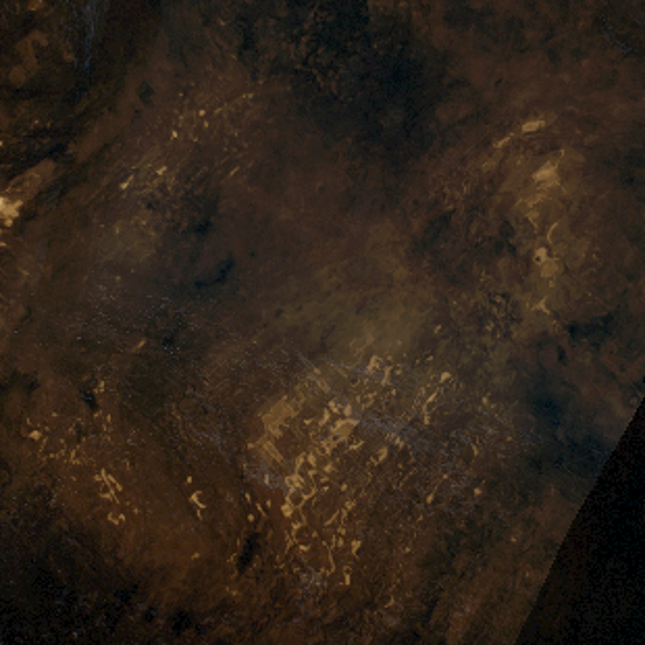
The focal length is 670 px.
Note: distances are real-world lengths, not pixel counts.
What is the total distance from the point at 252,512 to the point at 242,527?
15 cm

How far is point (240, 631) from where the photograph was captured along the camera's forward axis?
3.81m

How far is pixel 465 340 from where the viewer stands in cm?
864

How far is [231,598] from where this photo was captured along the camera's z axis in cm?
400

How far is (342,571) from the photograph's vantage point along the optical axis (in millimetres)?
4461

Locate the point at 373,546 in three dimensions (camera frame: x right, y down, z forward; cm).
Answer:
(34, 154, 483)

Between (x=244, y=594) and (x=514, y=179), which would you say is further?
(x=514, y=179)

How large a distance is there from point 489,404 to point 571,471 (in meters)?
1.53

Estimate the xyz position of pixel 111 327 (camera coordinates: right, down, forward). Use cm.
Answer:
(-208, 5, 643)

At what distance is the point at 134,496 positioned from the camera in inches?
170

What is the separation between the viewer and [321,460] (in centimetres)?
540

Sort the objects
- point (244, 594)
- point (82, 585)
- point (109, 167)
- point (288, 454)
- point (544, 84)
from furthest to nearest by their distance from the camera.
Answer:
point (544, 84)
point (109, 167)
point (288, 454)
point (244, 594)
point (82, 585)

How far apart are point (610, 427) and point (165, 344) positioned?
221 inches

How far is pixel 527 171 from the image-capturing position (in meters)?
7.50

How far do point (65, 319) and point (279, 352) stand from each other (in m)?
2.28

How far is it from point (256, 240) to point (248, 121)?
1409 millimetres

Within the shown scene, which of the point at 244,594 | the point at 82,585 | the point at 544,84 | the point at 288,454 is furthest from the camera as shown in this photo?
the point at 544,84

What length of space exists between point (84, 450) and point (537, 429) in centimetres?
549

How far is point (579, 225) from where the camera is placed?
761 cm

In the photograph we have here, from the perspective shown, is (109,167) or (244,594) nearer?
(244,594)

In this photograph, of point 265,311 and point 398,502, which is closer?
point 398,502

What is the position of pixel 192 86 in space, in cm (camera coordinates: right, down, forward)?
(-153, -277, 751)

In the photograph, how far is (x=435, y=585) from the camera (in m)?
4.71
